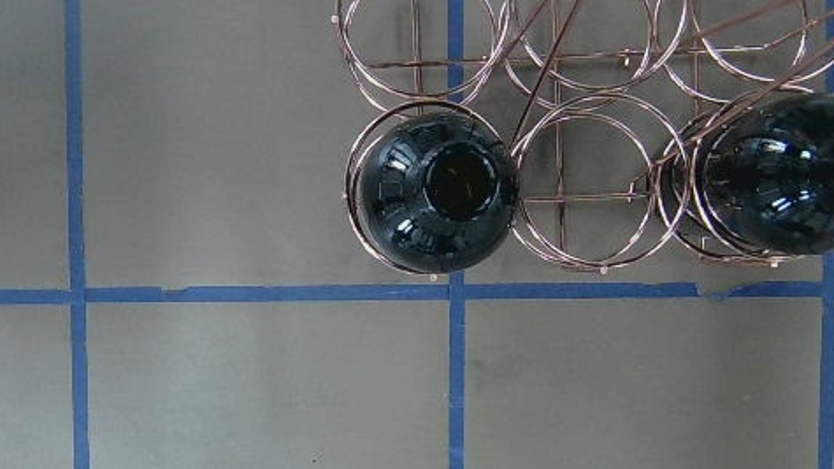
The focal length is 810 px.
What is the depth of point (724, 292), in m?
0.515
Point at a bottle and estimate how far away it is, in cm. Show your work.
Position in the image: (796, 178)
Endpoints: (818, 95), (818, 252)
Size in pixels = 252 − 95 = 157 px
Actual size ≈ 6.7 cm
Depth = focal length × actual size / size in pixels = 810 × 6.7 / 157 = 34.6 cm
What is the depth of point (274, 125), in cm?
51.3
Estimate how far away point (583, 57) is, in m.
0.505
